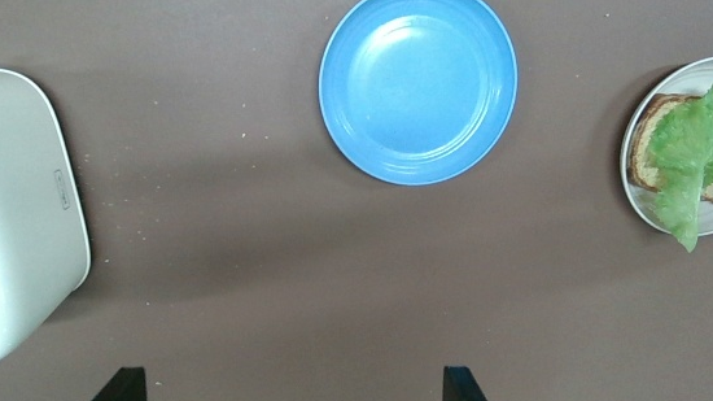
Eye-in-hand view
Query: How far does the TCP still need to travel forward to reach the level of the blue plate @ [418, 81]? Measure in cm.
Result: 35 cm
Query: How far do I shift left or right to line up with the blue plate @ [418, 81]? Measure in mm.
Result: 100 mm right
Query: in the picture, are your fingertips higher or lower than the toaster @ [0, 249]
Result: lower
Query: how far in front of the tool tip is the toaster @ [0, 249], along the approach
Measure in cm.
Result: 20 cm
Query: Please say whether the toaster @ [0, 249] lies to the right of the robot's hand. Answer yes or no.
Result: no
